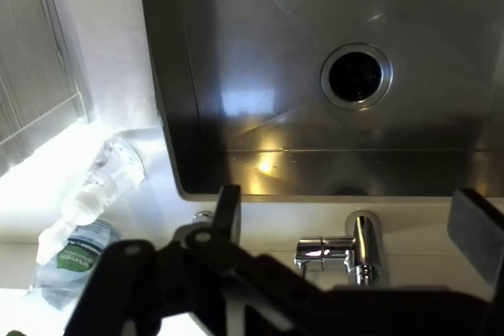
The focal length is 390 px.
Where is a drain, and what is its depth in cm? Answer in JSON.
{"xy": [357, 68], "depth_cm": 65.7}
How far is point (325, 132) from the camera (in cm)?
72.1
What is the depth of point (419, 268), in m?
0.595
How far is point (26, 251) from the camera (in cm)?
68.3
